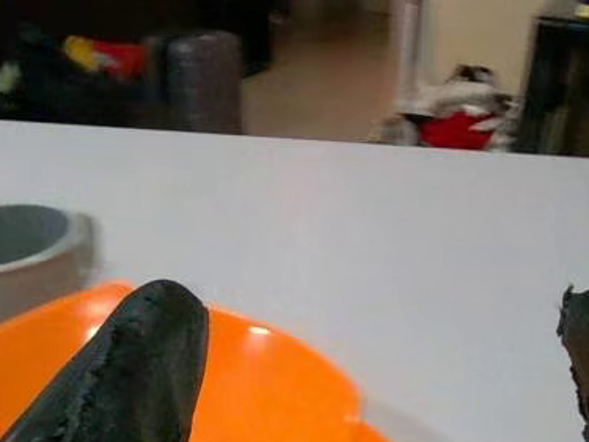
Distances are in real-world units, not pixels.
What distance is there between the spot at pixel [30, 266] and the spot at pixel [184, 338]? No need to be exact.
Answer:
Straight-line distance, the spot at pixel [30, 266] to the spot at pixel [184, 338]: 10 in.
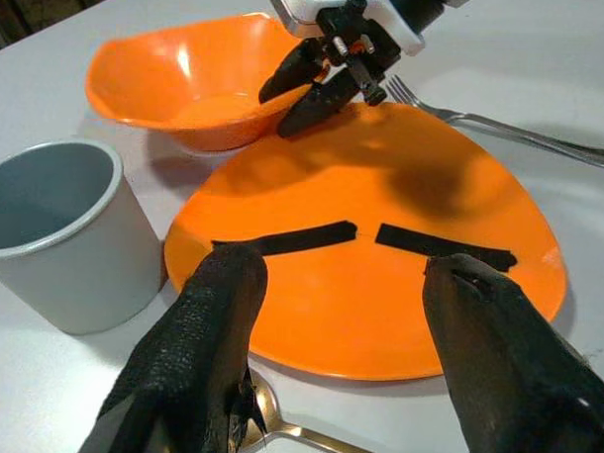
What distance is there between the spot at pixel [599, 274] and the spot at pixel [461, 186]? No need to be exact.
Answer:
Straight-line distance, the spot at pixel [599, 274] to the spot at pixel [461, 186]: 4 in.
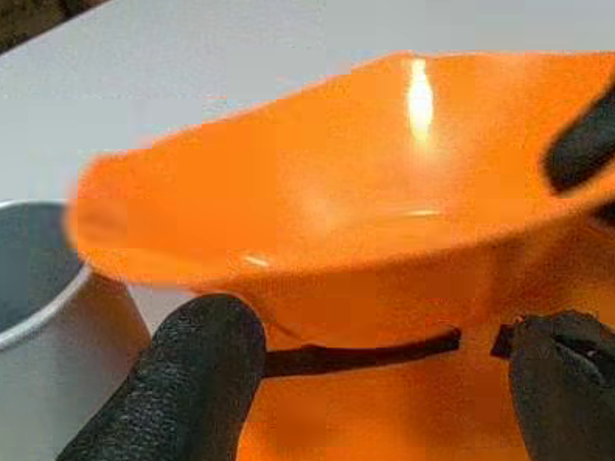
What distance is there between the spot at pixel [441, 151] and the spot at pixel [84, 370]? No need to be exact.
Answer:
Straight-line distance, the spot at pixel [441, 151] to the spot at pixel [84, 370]: 7 in.
